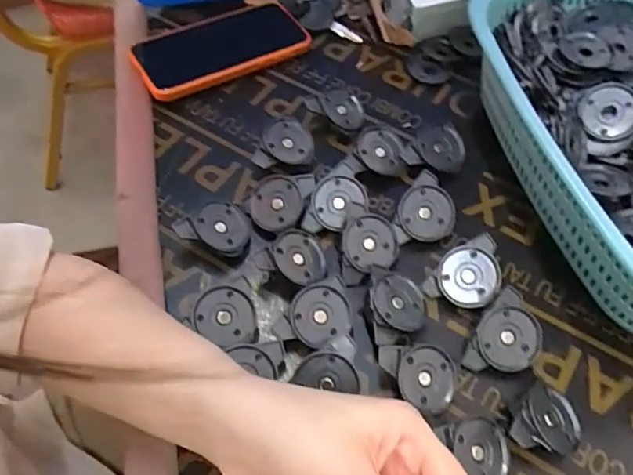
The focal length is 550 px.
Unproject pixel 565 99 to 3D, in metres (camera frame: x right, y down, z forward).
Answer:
(0.207, -0.114, 0.457)

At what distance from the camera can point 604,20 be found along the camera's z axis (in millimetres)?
477

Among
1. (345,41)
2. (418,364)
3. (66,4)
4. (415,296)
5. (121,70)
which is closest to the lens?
(418,364)

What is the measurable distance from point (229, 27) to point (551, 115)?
1.089 feet

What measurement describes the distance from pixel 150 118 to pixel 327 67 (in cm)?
18.2

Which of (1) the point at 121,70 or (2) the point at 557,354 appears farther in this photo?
(1) the point at 121,70

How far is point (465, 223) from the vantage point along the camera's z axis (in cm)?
43.8

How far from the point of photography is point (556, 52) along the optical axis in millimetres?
454

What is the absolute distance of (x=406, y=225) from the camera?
422 millimetres

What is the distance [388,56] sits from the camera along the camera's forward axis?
0.552 metres

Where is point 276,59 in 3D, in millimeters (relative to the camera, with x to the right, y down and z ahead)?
(-38, -172, 531)

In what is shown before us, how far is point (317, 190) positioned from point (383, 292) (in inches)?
3.81

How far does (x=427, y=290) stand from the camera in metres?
0.403

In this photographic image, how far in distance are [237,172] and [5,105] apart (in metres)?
1.348

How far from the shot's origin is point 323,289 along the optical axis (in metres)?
0.377

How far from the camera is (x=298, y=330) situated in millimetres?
368

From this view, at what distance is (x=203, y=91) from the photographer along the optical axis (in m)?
0.509

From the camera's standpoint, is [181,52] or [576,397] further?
[181,52]

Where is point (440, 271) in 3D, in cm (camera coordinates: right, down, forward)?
(8.9, 2.5, 39.5)

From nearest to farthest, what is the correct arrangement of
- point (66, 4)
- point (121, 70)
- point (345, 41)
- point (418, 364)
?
point (418, 364), point (121, 70), point (345, 41), point (66, 4)

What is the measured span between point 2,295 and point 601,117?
0.440 m

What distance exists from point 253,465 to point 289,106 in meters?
0.352

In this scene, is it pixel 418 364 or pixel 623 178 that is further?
pixel 623 178
